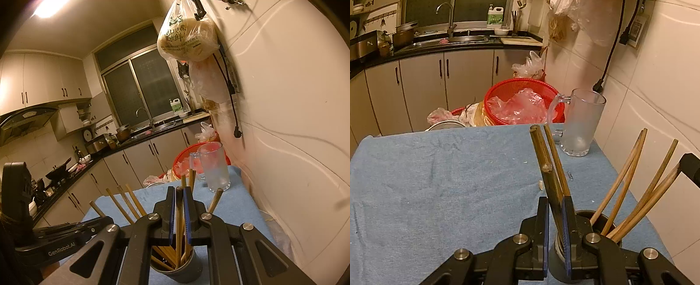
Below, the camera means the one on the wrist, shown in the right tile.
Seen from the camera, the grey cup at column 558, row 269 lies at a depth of 8.1 in.
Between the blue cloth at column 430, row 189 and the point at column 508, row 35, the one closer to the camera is the blue cloth at column 430, row 189.
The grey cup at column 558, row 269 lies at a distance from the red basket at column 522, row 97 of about 23.4 in.
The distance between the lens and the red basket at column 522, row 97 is 27.3 in.
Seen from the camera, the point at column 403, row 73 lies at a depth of 44.3 in.
